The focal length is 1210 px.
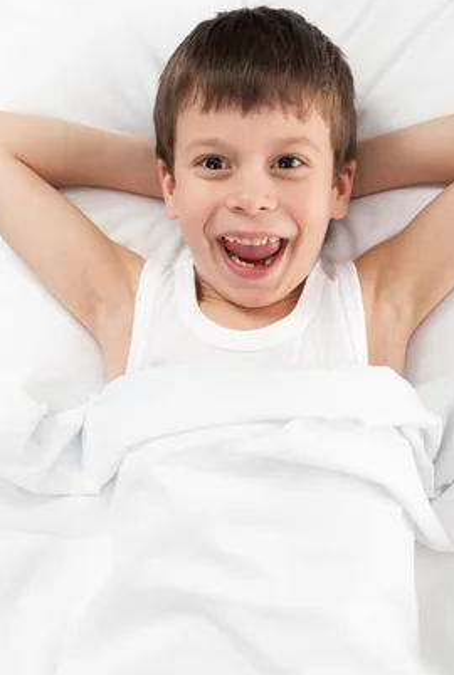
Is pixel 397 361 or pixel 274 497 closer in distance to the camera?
pixel 274 497

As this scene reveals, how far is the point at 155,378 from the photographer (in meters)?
1.15

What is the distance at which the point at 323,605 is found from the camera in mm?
992

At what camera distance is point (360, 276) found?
1.30 metres

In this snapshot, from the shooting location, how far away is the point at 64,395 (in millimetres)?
1277

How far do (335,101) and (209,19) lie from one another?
0.23 m

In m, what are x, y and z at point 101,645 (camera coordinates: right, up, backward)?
(-0.11, -0.26, -1.02)

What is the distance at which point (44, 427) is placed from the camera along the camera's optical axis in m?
1.20

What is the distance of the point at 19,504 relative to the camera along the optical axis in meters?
1.18

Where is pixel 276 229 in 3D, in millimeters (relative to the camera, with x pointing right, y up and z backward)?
(49, 108, -1213)

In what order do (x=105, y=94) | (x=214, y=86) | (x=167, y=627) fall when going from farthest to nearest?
(x=105, y=94) > (x=214, y=86) > (x=167, y=627)

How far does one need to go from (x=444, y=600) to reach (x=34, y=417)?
43cm

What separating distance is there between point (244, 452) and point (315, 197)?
29cm

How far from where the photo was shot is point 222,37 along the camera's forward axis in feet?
4.12

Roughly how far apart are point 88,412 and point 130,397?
0.07 metres

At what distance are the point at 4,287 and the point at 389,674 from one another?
61 centimetres

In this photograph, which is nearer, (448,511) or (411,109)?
(448,511)

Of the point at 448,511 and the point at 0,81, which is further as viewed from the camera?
the point at 0,81

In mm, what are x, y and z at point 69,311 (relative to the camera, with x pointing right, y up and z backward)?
(-170, 28, -1316)

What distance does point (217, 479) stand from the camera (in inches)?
42.3

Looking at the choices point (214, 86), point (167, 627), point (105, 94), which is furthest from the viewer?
point (105, 94)

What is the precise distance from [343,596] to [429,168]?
0.53m

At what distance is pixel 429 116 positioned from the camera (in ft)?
4.51
